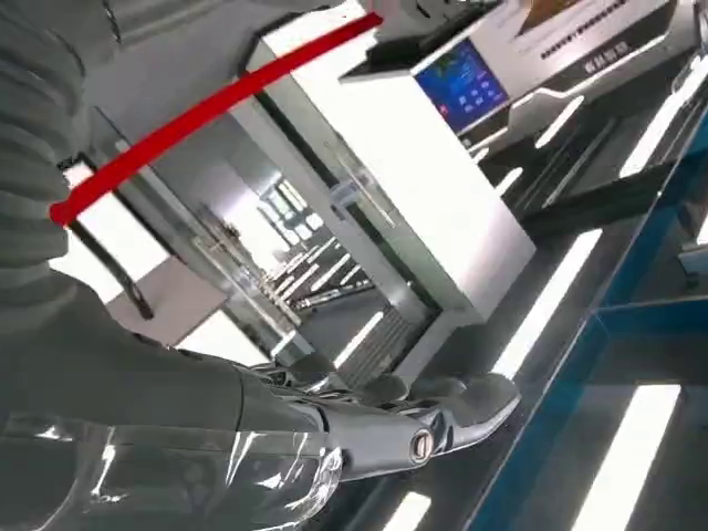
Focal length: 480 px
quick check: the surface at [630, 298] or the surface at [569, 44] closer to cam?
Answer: The surface at [630, 298]
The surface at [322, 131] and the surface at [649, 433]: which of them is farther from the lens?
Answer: The surface at [322, 131]
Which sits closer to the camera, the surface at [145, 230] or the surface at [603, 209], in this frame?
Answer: The surface at [145, 230]
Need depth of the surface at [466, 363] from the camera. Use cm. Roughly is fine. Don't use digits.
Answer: Three hundred sixty-five centimetres
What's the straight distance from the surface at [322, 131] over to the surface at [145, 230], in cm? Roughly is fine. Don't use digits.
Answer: One hundred forty centimetres
